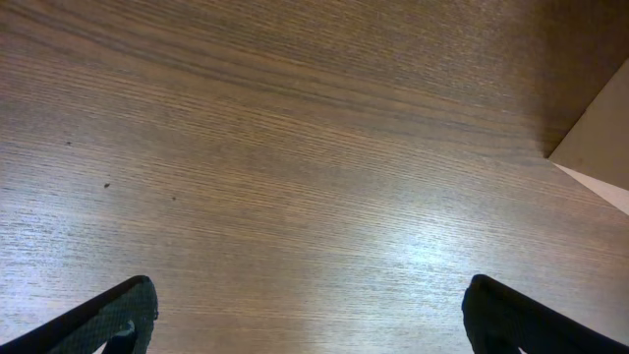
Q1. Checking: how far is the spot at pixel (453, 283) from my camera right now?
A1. 28.8 cm

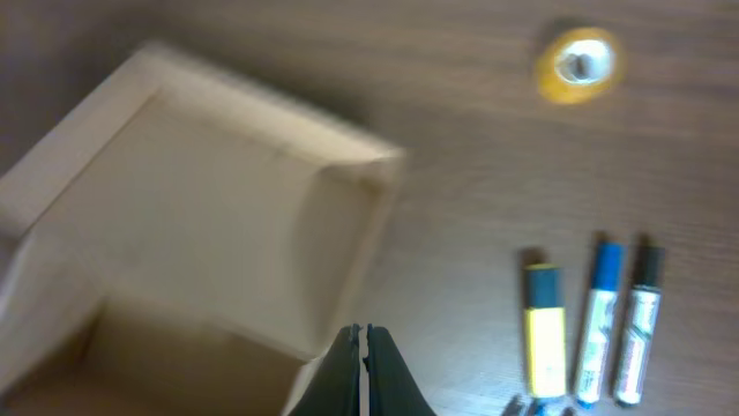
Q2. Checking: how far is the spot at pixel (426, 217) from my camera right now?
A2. 32.0 cm

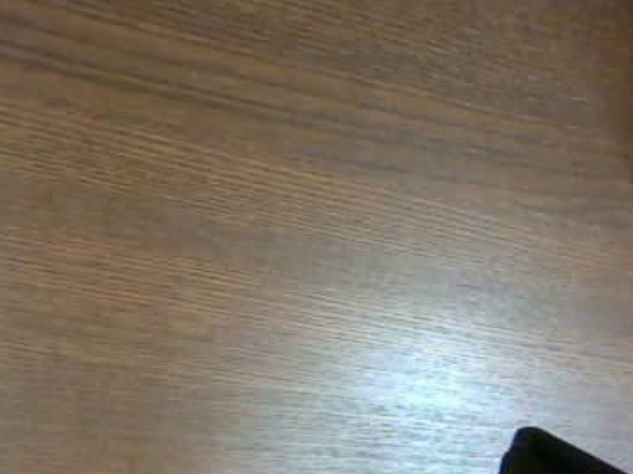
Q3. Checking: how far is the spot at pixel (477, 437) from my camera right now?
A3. 29.9 cm

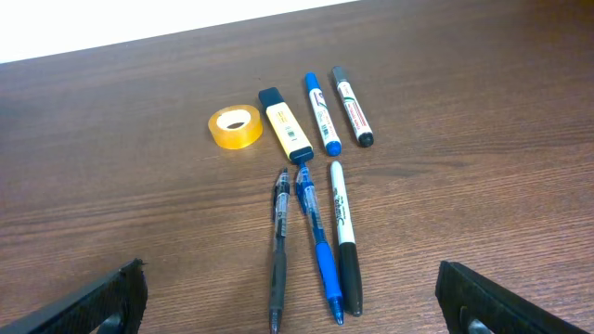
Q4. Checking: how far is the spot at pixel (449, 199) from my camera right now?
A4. 25.1 cm

